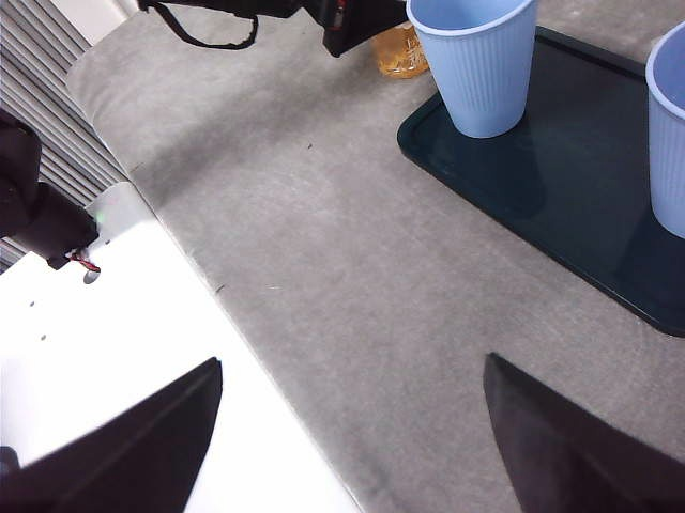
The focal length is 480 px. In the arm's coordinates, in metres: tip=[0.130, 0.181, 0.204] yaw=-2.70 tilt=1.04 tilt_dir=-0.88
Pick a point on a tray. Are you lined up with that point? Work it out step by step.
Tray: at (564, 179)
Going straight down, the gripper lands at: (478, 493)
Gap right in the image ≈ 0.089 m
Gap up in the image ≈ 0.191 m
Image right, in the arm's axes = (cos(yaw), sin(yaw)) = (cos(-2.70), sin(-2.70)) = (-0.904, -0.427)
Image up, in the arm's axes = (-sin(yaw), cos(yaw)) = (0.427, -0.904)
Move = gap right × image right + gap up × image up = 0.089 × (-0.904, -0.427) + 0.191 × (0.427, -0.904) = (0.001, -0.211) m
Goal = tip + move = (0.130, 0.181) + (0.001, -0.211) = (0.131, -0.030) m
Distance to move = √(0.001² + (-0.211)²) = 0.211 m
Lined up (within 0.02 m)? 0.211 ≥ 0.02, so no
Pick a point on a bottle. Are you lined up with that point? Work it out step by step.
Bottle: at (400, 59)
Going straight down, the gripper lands at: (478, 493)
Gap right in the image ≈ -0.011 m
Gap up in the image ≈ 0.349 m
Image right, in the arm's axes = (cos(yaw), sin(yaw)) = (cos(-2.70), sin(-2.70)) = (-0.904, -0.427)
Image up, in the arm's axes = (-sin(yaw), cos(yaw)) = (0.427, -0.904)
Move = gap right × image right + gap up × image up = -0.011 × (-0.904, -0.427) + 0.349 × (0.427, -0.904) = (0.159, -0.311) m
Goal = tip + move = (0.130, 0.181) + (0.159, -0.311) = (0.289, -0.130) m
Distance to move = √(0.159² + (-0.311)²) = 0.349 m
Lined up (within 0.02 m)? 0.349 ≥ 0.02, so no
